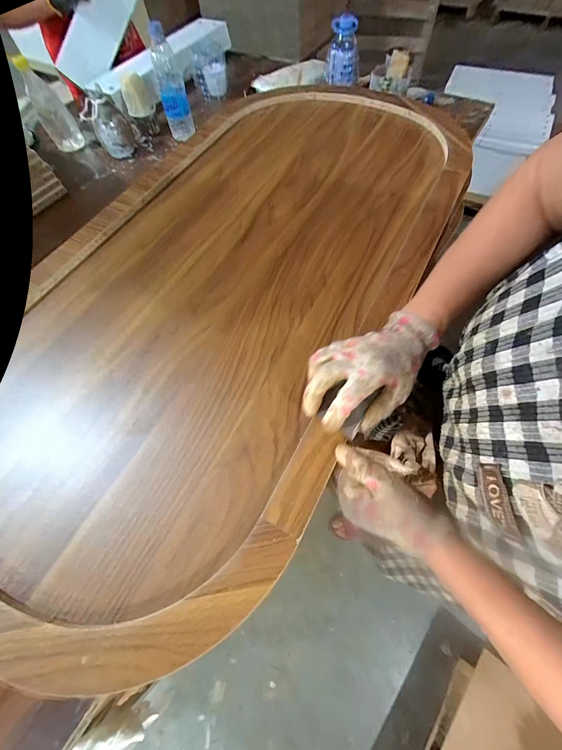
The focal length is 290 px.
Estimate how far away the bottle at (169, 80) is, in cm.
75.3
